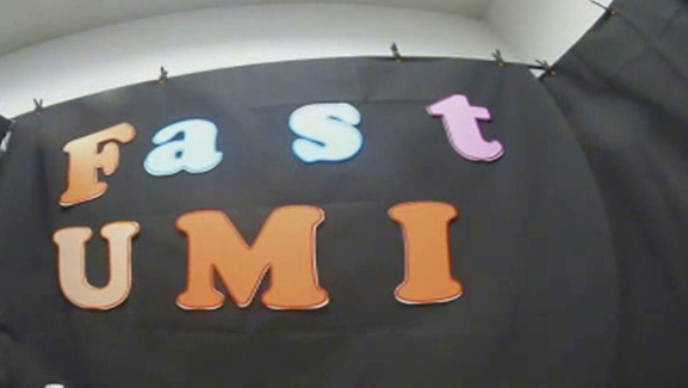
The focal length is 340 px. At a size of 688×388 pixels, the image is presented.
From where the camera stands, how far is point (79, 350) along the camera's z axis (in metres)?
0.69

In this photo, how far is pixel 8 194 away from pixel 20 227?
13.9 centimetres

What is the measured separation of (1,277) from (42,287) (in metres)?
0.16

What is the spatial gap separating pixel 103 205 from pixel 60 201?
0.17m

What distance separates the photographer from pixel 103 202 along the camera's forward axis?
83.6cm

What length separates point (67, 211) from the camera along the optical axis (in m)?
0.79

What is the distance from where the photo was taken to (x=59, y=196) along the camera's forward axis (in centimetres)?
78.7

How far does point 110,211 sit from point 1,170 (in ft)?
1.57

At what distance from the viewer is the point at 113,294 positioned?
775 mm

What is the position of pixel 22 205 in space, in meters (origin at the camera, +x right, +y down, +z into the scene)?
(-0.991, -0.063, 0.690)

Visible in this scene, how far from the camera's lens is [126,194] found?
0.87 m

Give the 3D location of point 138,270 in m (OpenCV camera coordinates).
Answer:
(-0.597, 0.205, 0.819)

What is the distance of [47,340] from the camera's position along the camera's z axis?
24.81 inches

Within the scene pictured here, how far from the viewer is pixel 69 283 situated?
0.73 metres

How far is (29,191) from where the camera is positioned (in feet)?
2.36

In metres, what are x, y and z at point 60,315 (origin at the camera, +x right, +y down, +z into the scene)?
(-0.863, 0.326, 0.687)
